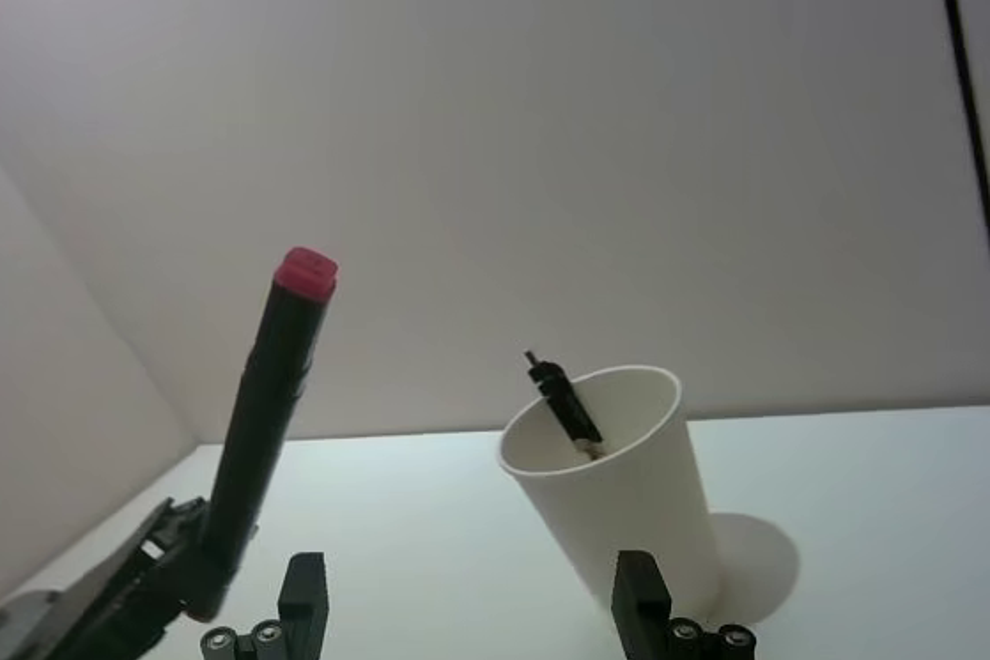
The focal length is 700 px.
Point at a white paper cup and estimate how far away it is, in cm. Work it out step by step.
Location: (638, 496)
Edges: (543, 516), (701, 482)
Size in the image = √((701 − 543)² + (516 − 482)²) = 162 px
Actual size ≈ 7.3 cm
Distance = focal length × actual size ÷ size in the image = 700 × 7.3 ÷ 162 = 31.5 cm
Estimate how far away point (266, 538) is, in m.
0.657
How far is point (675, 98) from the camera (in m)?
0.376
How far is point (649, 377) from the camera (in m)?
0.332
